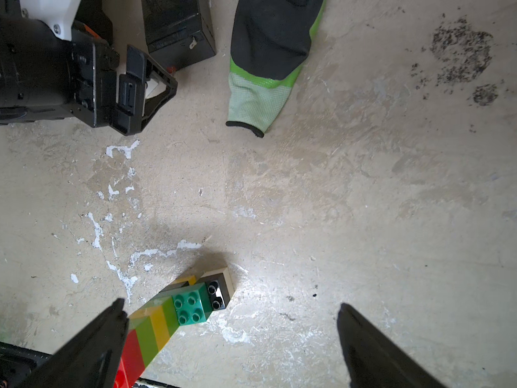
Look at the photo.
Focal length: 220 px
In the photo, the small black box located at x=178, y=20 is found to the left of the gripper.
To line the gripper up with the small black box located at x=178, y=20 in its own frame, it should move 5.6 cm to the left and 13.9 cm up.
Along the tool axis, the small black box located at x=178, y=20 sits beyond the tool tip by 22.8 cm.
